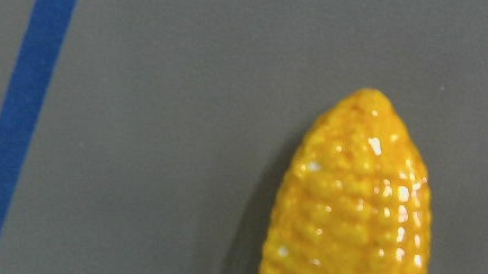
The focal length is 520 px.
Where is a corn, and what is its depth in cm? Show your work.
Pixel: (348, 239)
Edges: (270, 224), (430, 256)
Size in pixels = sqrt((430 - 270)^2 + (256 - 224)^2) = 163 px
Physical size: about 3.9 cm
Depth = focal length * physical size / size in pixels = 520 * 3.9 / 163 = 12.4 cm
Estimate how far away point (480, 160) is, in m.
0.146
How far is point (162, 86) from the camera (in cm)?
14.1
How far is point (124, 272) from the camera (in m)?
0.152
